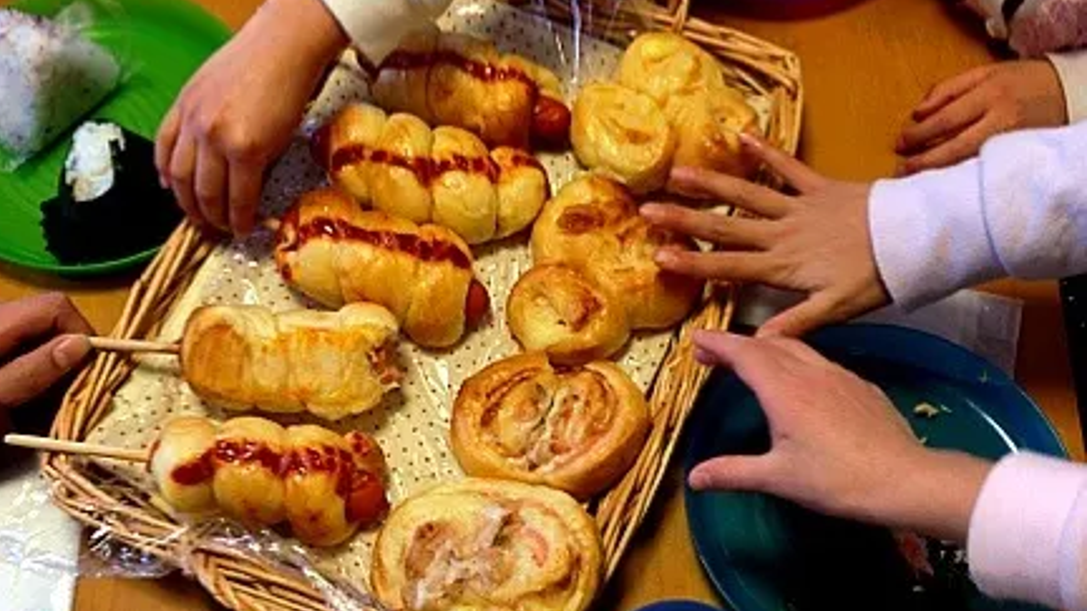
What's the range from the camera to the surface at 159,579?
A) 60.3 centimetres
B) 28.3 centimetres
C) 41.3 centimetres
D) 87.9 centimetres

D

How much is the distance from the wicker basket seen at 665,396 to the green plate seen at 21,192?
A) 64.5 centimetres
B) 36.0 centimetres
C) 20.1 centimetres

B

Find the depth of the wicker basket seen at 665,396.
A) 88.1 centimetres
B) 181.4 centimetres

A

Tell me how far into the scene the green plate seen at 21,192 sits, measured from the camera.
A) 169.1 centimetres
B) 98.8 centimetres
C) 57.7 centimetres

B

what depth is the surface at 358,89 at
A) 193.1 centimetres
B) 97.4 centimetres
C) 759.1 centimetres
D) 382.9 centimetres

B

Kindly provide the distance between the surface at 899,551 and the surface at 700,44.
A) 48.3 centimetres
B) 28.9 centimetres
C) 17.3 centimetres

B

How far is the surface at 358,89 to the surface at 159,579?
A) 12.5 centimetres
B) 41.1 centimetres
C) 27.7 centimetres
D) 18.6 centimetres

C

